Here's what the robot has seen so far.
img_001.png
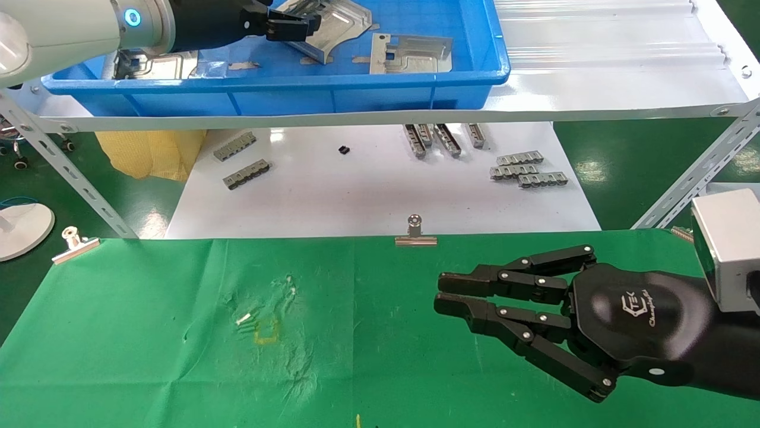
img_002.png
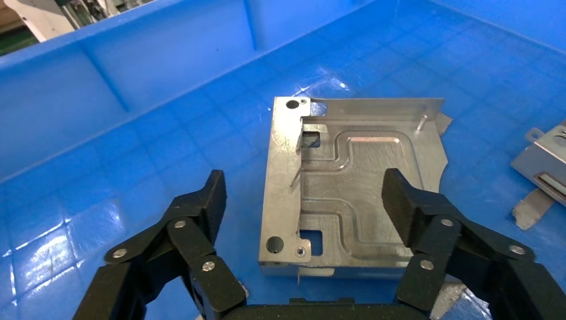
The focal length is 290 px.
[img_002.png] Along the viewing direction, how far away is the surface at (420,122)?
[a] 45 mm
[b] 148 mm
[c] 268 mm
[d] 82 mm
c
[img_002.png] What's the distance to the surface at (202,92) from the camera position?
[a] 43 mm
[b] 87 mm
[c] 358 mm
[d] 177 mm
c
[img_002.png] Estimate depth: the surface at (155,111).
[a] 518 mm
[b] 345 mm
b
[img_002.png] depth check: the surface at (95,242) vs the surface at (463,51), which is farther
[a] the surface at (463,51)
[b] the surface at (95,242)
a
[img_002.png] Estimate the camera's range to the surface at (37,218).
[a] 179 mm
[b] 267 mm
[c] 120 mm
b
